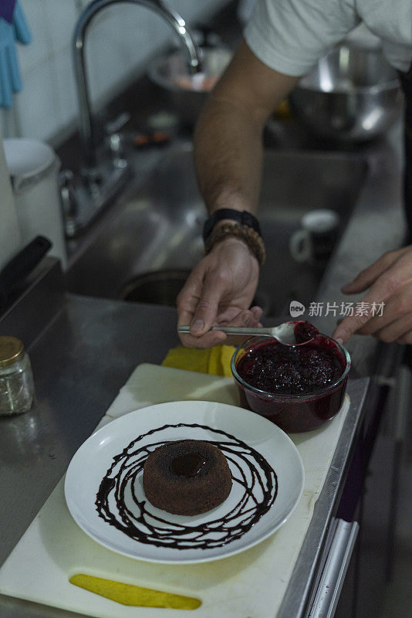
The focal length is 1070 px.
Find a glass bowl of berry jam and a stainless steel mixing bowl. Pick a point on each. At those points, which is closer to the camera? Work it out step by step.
Glass bowl of berry jam: pixel (292, 379), depth ≈ 131.5 cm
Stainless steel mixing bowl: pixel (349, 96), depth ≈ 215.4 cm
Compare the depths: 131.5 < 215.4
Closer to the camera: glass bowl of berry jam
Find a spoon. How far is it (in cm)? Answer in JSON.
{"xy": [271, 331], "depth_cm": 138.0}
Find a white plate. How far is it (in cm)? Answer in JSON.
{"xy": [178, 429], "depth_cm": 132.3}
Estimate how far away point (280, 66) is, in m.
1.733
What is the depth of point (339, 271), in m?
1.766
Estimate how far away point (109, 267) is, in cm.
205.5
